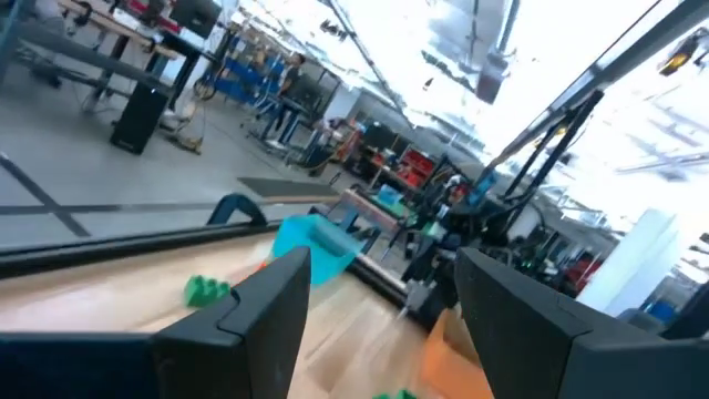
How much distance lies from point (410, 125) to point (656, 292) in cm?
315.3

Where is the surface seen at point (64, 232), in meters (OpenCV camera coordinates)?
(-1.488, 0.148, 1.810)

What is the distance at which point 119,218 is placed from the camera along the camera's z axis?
218.8 cm

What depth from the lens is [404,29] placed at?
4.621 m

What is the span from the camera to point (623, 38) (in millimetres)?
2669

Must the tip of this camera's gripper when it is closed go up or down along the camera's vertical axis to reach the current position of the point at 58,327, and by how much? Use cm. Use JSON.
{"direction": "down", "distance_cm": 8.4}

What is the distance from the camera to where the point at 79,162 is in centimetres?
252.8

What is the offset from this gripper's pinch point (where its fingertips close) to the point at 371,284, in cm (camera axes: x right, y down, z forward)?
(2.3, 16.0, 68.2)

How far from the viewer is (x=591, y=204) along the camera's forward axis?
4.202 m

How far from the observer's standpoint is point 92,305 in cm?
33.1

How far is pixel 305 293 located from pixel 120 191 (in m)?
2.920

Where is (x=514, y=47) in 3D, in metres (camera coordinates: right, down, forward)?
(1.627, -1.608, 3.673)

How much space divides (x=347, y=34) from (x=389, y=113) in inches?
45.41

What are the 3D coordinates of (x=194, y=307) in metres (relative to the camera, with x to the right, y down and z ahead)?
(-0.186, 0.119, 0.408)

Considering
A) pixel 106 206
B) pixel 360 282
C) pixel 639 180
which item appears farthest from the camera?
pixel 639 180

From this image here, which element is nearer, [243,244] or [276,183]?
[243,244]

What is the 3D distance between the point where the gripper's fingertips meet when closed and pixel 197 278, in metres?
0.380

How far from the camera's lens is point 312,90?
483.2cm

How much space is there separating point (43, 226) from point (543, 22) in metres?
3.904

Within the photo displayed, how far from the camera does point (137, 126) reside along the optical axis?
3.138m

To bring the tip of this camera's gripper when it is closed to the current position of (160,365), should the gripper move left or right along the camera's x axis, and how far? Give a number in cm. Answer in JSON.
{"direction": "left", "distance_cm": 3.0}

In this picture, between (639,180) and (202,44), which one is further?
(639,180)

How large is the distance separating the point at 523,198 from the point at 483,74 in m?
3.995

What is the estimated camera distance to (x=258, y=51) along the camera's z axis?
4695 millimetres

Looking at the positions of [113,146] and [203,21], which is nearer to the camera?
[113,146]

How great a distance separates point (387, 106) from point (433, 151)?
0.853 m

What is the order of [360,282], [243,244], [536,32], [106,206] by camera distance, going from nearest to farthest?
[243,244], [360,282], [106,206], [536,32]
